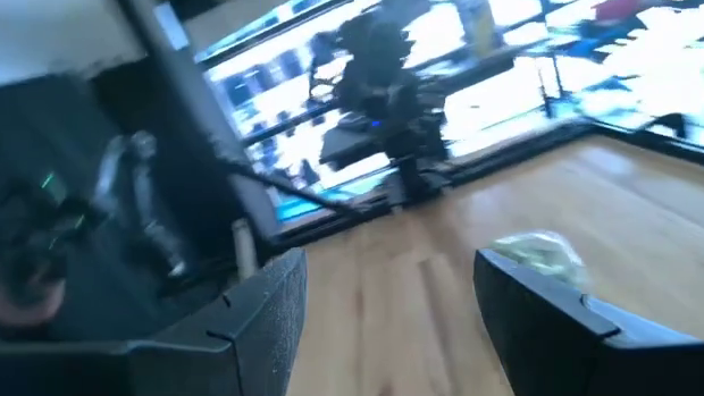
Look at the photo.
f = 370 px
Camera distance of the spot at pixel [471, 376]? Report lengths in centimeters. Tell me briefly.
Around 34.2 centimetres.

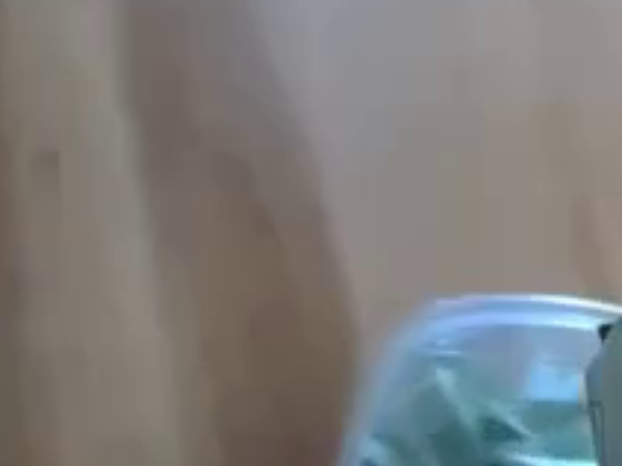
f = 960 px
Camera distance of the spot at pixel [558, 337]? Report lengths in centimeters. Tell me briefly.
Around 21.0 centimetres.

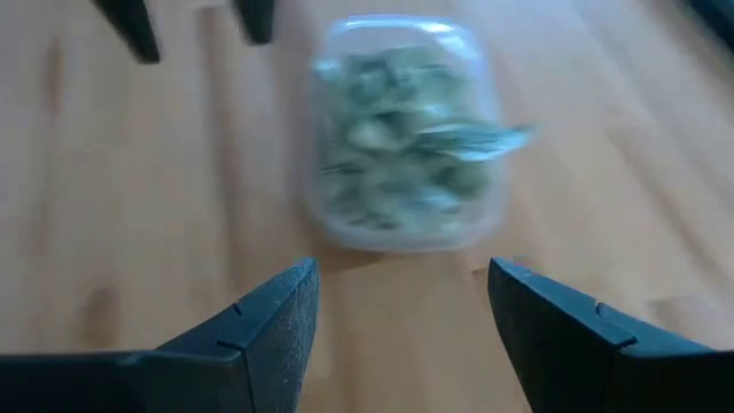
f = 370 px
Camera distance of the spot at pixel [662, 341]? Report lengths in centimeters. Tell me briefly.
Around 6.0 centimetres.

